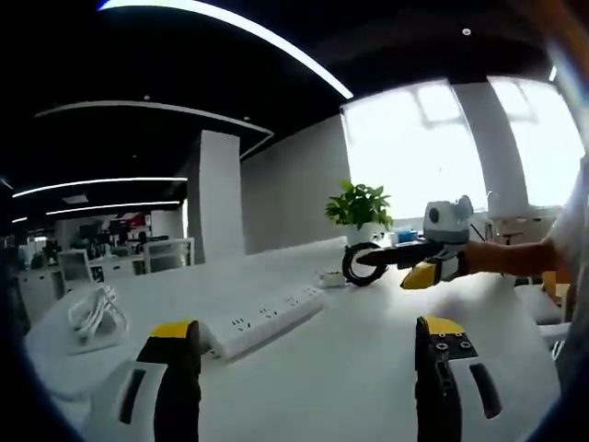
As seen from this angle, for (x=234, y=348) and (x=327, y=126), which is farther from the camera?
(x=327, y=126)

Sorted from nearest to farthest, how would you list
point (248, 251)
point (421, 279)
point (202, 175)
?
point (421, 279), point (202, 175), point (248, 251)

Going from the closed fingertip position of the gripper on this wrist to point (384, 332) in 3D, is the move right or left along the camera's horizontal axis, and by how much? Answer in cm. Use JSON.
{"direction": "right", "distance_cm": 10.0}

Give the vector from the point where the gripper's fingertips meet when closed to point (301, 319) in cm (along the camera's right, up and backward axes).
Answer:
(0.0, -7.8, -14.1)

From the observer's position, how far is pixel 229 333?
0.18m

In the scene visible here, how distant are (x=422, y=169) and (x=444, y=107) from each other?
0.93m

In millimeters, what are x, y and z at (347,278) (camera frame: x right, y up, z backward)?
(91, -97, -385)

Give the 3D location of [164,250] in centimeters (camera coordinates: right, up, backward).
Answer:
(-106.7, -14.4, -121.6)

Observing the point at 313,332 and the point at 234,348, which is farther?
the point at 313,332

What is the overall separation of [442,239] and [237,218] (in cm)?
292.5

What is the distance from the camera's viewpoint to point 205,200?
2497 mm

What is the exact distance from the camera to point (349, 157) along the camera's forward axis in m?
2.40

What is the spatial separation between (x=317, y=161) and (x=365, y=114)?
0.98 meters

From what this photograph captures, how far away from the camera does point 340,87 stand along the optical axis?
184.9 cm

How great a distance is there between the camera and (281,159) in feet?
10.20

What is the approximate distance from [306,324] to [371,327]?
8.9 cm

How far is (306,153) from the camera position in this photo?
2789 millimetres

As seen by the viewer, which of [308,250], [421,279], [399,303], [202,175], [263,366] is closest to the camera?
[263,366]

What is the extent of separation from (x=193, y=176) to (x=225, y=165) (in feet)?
1.78

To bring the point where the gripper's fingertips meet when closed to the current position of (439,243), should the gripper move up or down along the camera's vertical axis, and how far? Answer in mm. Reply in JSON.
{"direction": "up", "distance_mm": 32}

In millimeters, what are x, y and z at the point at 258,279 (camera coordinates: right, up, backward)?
(-128, -137, -534)

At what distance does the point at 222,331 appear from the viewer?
18.4 centimetres

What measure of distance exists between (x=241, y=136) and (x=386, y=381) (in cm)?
365.5

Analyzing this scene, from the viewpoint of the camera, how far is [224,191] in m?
2.73

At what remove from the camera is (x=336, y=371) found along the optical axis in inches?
5.68

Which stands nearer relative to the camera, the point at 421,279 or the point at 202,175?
the point at 421,279

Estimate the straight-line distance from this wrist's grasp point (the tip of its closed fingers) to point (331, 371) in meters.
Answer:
0.09
